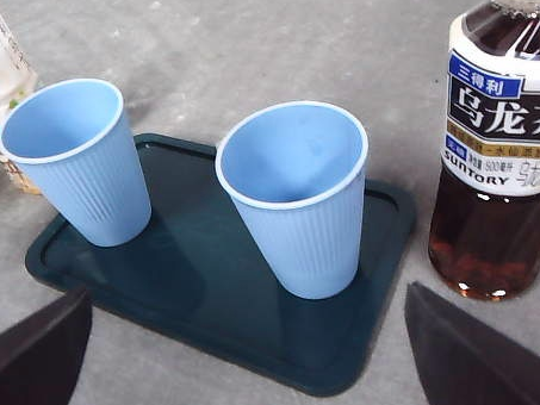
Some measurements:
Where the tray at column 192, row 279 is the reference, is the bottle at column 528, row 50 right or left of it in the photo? right
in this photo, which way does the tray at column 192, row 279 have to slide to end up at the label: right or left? right
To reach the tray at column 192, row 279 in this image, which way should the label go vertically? down
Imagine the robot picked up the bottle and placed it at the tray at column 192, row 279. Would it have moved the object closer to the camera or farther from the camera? farther
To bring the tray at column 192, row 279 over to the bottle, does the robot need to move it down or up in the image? up
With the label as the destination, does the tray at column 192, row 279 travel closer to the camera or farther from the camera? closer
